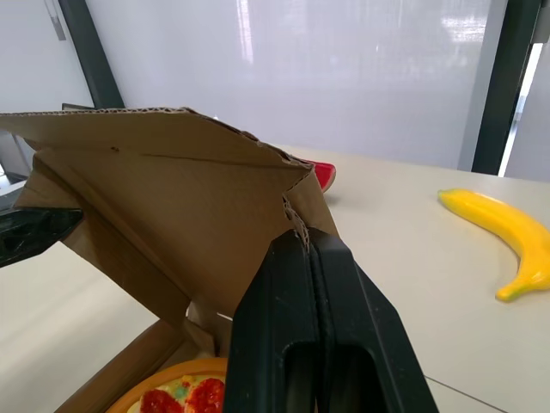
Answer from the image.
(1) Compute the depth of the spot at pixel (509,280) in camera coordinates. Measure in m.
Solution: Around 0.336 meters.
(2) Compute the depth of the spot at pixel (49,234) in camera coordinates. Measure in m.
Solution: Around 0.196 meters.
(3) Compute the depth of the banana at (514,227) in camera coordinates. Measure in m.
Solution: Around 0.368 meters.
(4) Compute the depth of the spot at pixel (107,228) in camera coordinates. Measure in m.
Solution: Around 0.226 meters.
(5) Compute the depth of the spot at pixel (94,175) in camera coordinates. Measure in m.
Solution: Around 0.192 meters.
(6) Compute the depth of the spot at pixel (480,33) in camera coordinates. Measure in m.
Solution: Around 0.588 meters.
